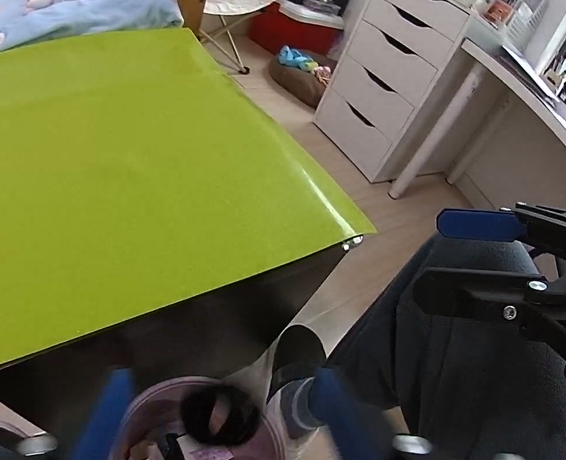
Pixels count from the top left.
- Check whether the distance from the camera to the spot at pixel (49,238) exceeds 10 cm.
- Yes.
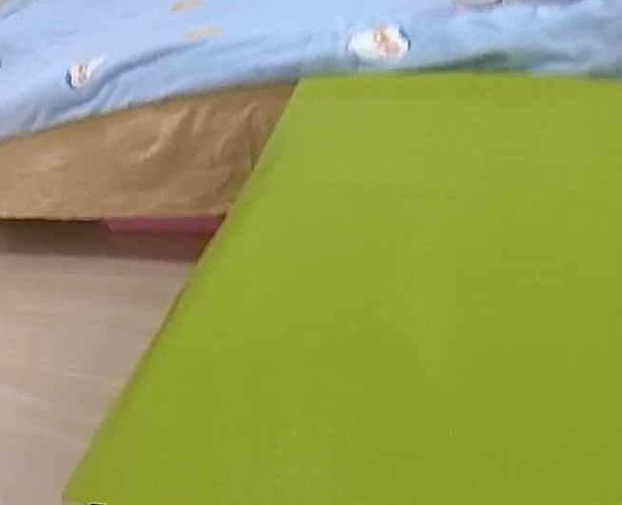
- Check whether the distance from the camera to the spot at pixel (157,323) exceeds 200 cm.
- No.
